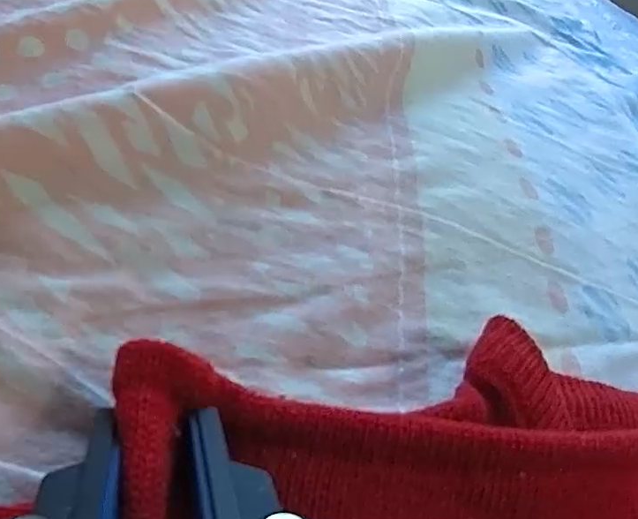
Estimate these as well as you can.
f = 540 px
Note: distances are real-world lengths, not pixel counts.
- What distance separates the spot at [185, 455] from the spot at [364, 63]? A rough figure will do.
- 0.20 metres.
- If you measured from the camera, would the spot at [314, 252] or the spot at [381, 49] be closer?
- The spot at [314, 252].
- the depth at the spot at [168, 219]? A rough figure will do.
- 0.15 metres.
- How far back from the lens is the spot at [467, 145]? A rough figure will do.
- 0.24 metres.
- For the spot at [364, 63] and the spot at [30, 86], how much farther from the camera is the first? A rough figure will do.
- 0.09 metres.
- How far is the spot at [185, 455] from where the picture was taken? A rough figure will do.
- 0.10 metres.
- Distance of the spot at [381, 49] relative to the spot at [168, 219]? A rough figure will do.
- 0.17 metres.
